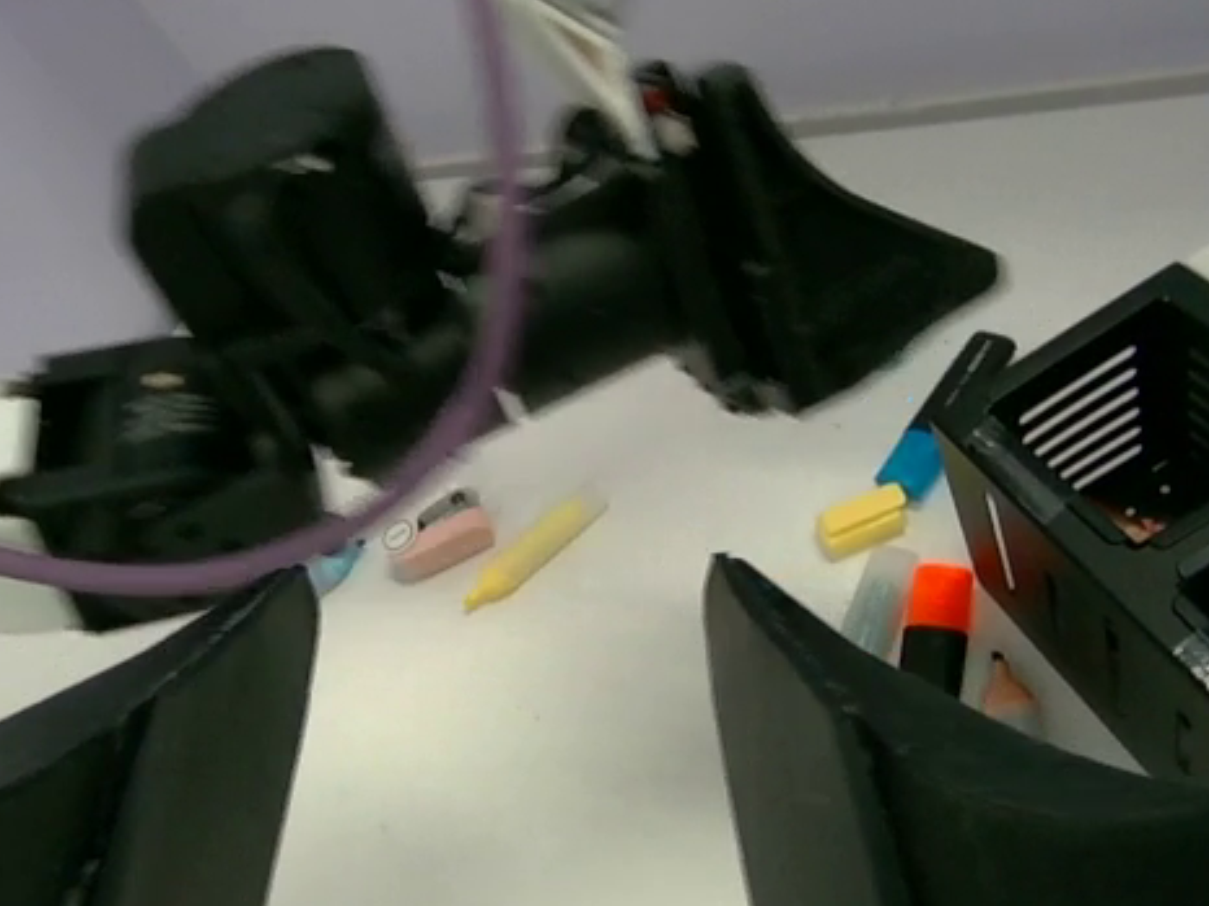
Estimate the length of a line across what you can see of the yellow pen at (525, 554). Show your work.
True size ≈ 10.0 cm
Endpoints: (464, 610), (594, 494)
Size in pixels = √((594 - 464)² + (610 - 494)²) = 174 px
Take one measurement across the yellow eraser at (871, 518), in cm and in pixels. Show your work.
True size ≈ 4.6 cm
Endpoints: (820, 542), (907, 503)
Size in pixels = √((907 - 820)² + (542 - 503)²) = 95 px
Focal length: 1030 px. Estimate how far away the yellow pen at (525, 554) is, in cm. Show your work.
Depth = focal length · true size / size in pixels = 1030 · 10.0 / 174 = 59.2 cm
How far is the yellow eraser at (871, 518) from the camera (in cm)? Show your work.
Depth = focal length · true size / size in pixels = 1030 · 4.6 / 95 = 49.9 cm
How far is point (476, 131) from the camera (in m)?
0.897
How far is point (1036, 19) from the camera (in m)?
0.625
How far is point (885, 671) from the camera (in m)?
0.101
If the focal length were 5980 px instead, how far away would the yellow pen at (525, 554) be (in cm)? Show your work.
Depth = focal length · true size / size in pixels = 5980 · 10.0 / 174 = 343.7 cm
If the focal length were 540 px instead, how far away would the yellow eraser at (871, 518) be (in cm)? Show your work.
Depth = focal length · true size / size in pixels = 540 · 4.6 / 95 = 26.1 cm
